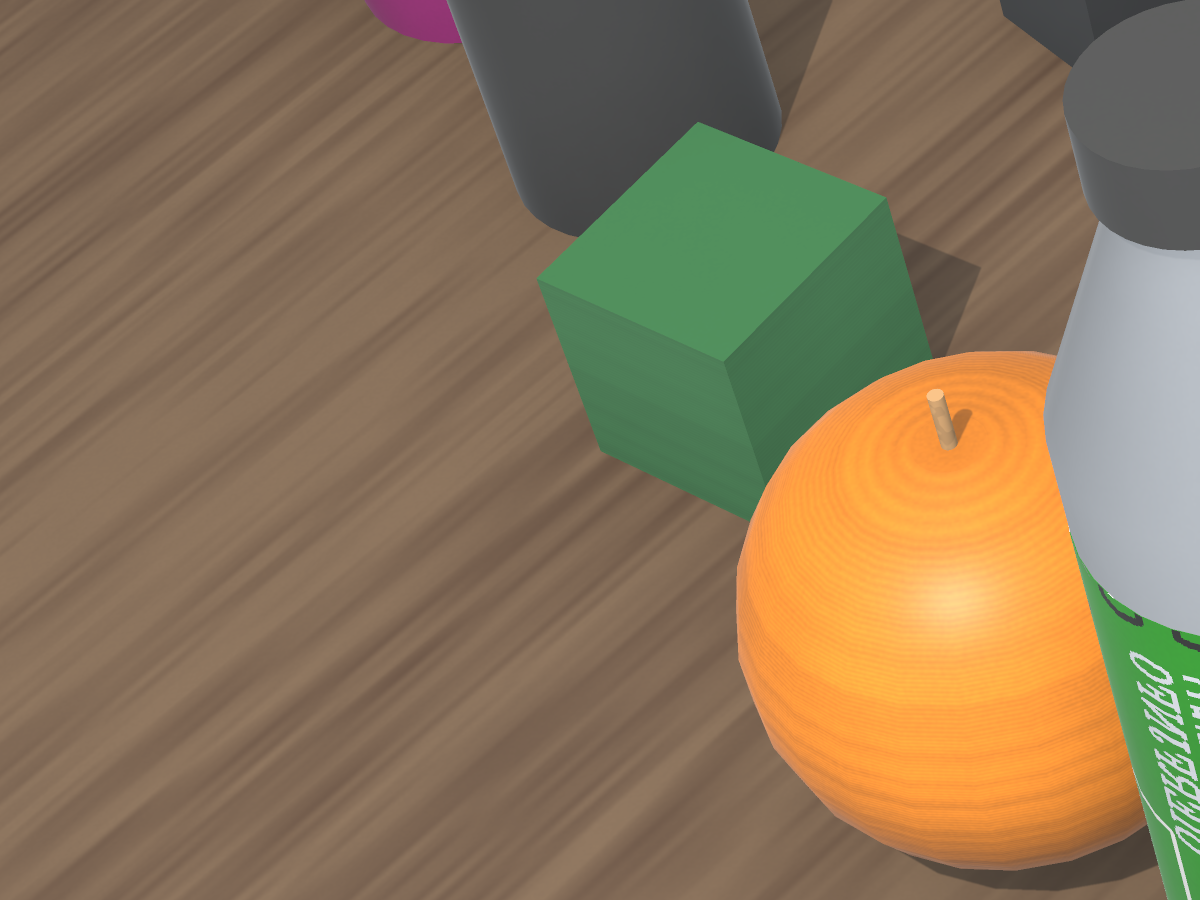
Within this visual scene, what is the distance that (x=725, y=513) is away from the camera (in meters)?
0.719

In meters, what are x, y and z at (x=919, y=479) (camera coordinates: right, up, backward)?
(0.046, -0.004, -0.612)

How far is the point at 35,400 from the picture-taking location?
0.785 metres

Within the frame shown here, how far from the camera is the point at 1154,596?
1.758 ft

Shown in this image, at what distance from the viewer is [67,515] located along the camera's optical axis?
0.761m

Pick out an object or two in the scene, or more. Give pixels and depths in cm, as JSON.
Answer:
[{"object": "block", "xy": [729, 313], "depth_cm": 69.0}]

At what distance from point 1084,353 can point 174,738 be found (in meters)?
0.237

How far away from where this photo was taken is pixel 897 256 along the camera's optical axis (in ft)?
2.322

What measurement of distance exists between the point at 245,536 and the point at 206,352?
50 millimetres

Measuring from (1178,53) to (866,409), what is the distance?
0.131 metres

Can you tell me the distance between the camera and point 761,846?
2.187ft

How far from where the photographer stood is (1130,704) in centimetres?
56.3

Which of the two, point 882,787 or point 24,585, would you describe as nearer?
point 882,787

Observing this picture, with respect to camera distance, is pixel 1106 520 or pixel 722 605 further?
pixel 722 605

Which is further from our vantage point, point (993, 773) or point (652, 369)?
point (652, 369)

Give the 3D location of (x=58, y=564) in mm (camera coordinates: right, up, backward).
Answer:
(-95, -20, -753)

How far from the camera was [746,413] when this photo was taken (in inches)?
27.25

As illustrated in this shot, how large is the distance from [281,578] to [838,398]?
103 millimetres
